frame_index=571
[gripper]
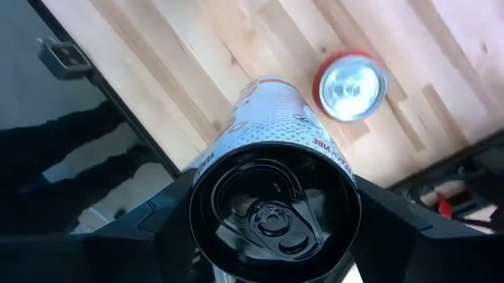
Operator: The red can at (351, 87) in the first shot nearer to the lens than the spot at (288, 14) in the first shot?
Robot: yes
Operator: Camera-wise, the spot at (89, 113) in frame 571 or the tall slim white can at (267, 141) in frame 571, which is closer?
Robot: tall slim white can at (267, 141) in frame 571
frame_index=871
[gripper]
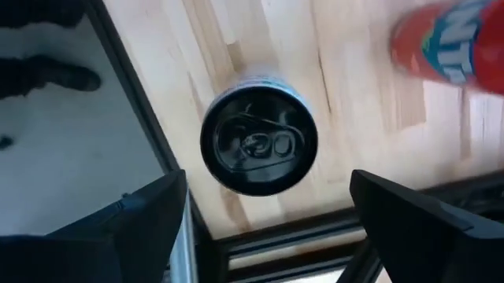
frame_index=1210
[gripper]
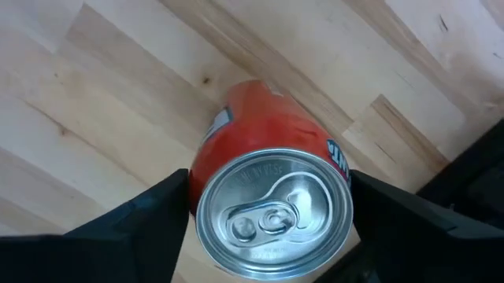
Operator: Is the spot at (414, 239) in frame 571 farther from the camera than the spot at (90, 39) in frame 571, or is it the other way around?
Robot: spot at (90, 39) in frame 571
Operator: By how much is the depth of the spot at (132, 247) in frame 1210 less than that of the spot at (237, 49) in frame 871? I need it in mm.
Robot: 189
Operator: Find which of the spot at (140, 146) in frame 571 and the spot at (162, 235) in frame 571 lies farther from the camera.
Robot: spot at (140, 146) in frame 571
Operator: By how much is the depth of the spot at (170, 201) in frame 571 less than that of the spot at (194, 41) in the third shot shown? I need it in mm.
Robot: 103
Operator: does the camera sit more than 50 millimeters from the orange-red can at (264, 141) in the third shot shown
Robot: yes
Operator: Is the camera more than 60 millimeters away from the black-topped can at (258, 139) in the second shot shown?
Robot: yes
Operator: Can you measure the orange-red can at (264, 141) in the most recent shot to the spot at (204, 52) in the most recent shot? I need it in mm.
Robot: 122
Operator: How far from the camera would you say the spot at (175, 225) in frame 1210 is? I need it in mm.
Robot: 85
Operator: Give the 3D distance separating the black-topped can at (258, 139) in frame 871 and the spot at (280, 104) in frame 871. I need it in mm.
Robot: 19
